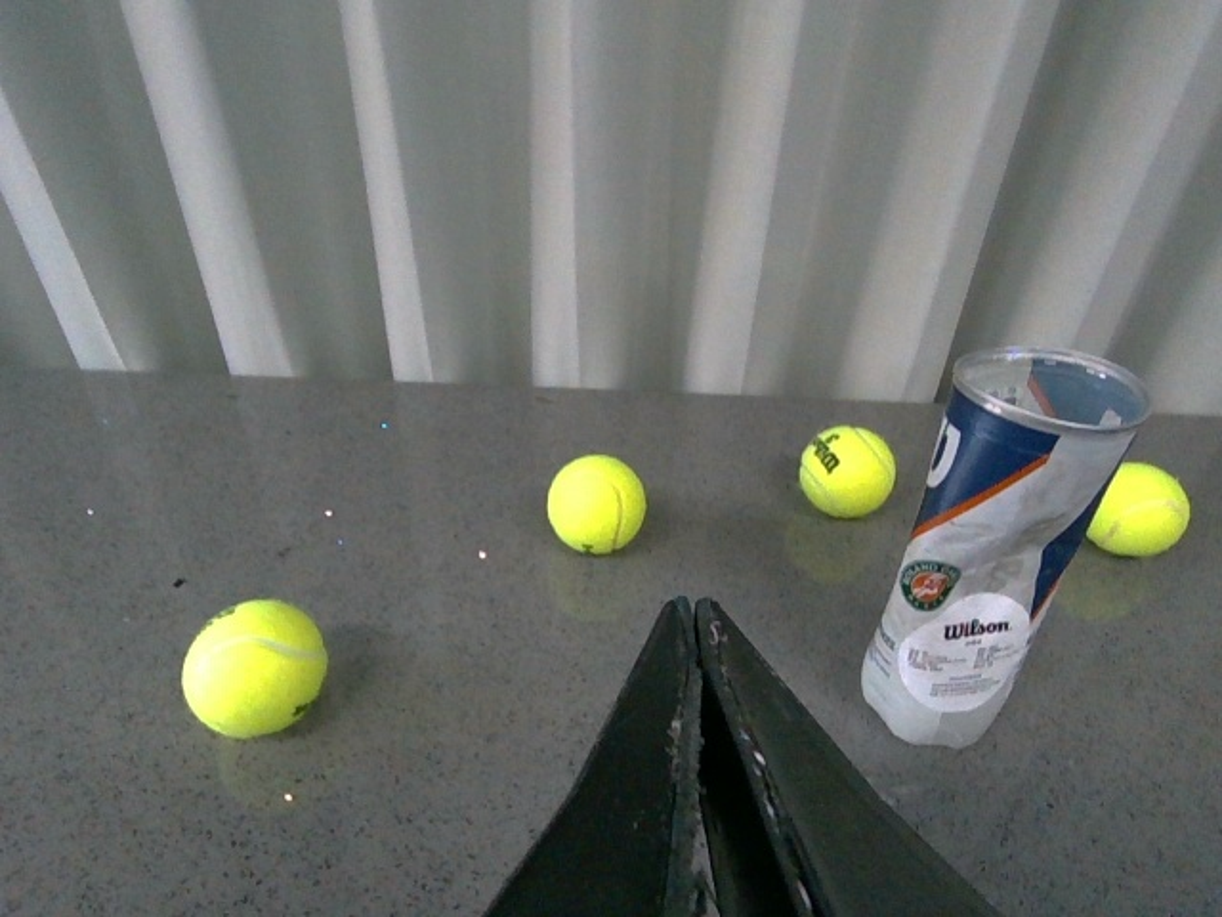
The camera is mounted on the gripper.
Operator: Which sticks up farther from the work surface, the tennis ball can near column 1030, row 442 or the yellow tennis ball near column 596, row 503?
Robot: The tennis ball can
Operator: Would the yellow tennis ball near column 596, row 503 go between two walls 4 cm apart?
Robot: No
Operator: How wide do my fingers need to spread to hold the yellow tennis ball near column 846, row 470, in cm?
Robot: 6.7 cm
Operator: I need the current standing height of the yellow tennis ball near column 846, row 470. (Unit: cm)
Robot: 6.4 cm
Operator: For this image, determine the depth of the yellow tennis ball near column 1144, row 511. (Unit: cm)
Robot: 52.3 cm
